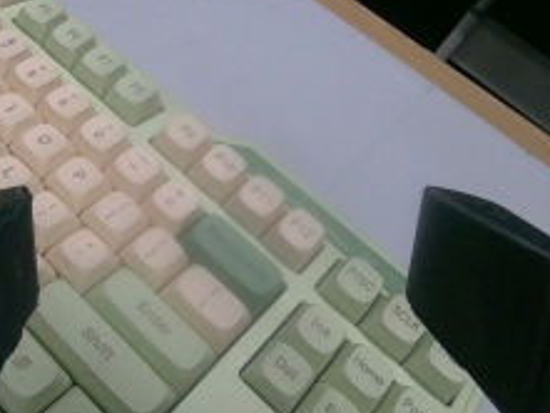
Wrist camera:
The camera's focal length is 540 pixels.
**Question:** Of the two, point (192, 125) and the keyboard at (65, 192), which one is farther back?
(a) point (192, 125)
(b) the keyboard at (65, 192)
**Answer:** a

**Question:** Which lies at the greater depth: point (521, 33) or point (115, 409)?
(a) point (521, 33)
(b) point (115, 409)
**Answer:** a

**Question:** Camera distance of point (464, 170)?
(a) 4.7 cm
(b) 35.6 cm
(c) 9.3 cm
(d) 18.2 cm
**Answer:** b

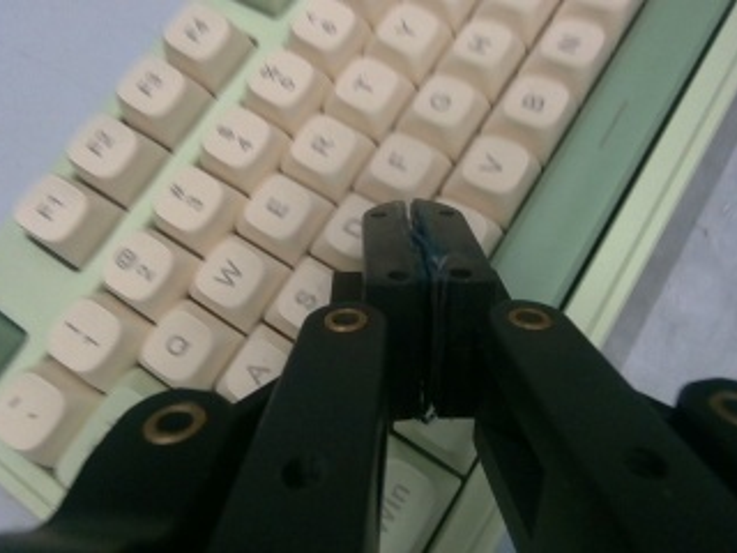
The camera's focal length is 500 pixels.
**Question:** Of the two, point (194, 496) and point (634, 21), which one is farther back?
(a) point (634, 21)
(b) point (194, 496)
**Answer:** a

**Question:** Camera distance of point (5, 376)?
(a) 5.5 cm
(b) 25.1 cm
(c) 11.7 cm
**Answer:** c

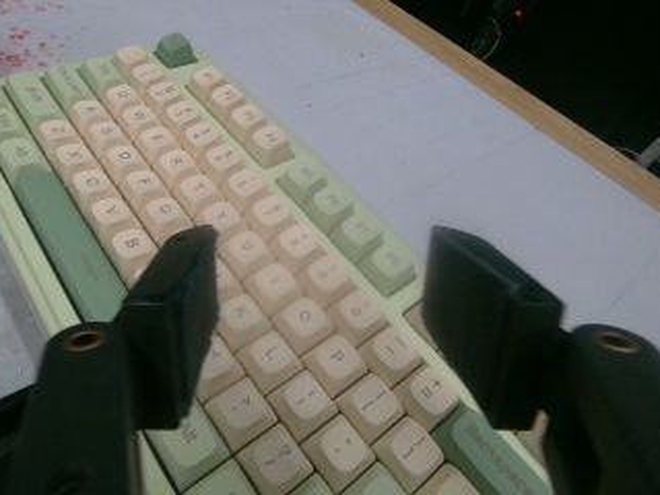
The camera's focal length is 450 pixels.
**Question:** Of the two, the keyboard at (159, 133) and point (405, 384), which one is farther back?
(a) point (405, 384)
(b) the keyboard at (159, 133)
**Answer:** b

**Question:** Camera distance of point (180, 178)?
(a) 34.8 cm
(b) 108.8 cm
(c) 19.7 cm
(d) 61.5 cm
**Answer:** c

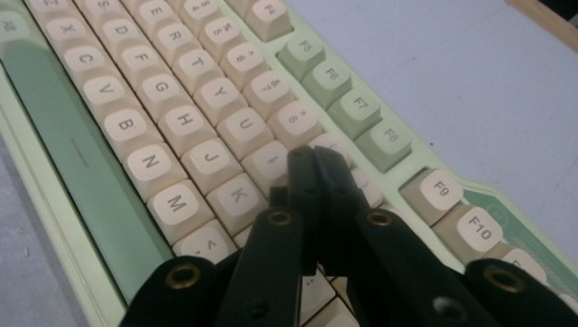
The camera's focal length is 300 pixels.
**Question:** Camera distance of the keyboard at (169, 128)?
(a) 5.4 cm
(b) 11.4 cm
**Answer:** b

